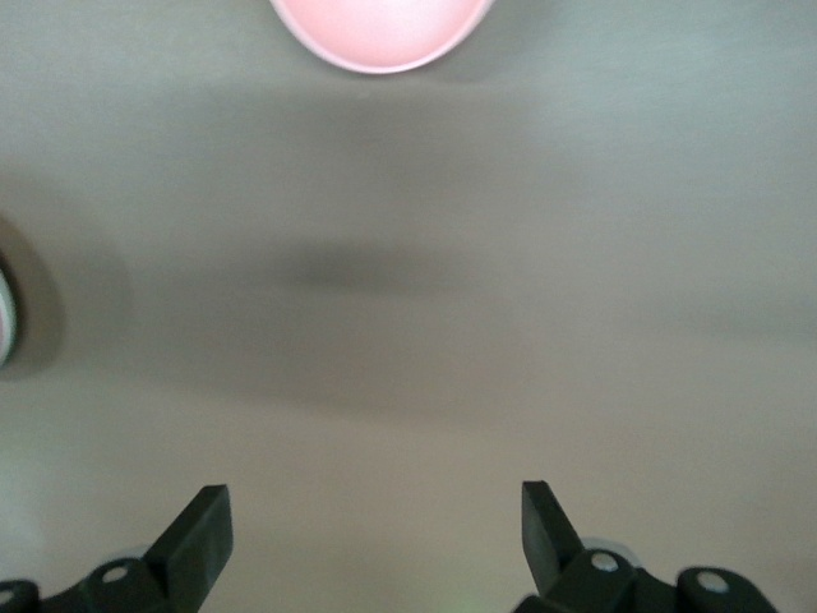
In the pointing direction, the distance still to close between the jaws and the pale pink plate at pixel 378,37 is 18 cm.
